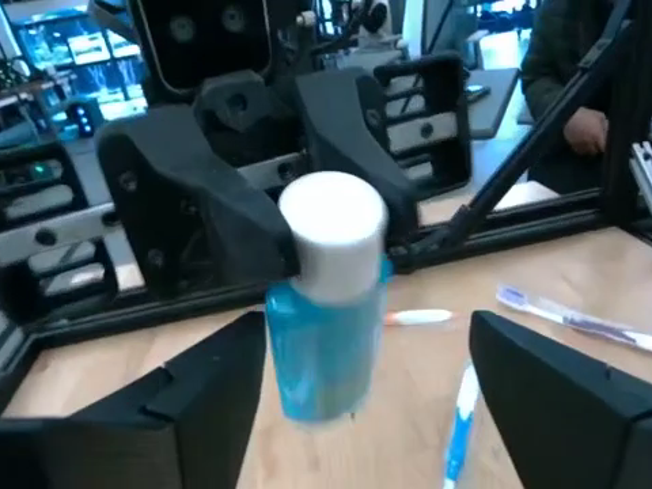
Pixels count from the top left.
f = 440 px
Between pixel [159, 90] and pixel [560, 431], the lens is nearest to pixel [560, 431].
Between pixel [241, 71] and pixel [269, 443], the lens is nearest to pixel [241, 71].
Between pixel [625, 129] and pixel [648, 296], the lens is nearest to pixel [648, 296].
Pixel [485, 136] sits 78.0 centimetres from the camera.
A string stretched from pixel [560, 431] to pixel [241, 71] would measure 15.7 centimetres.
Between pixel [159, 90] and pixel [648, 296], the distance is 47.4 centimetres.
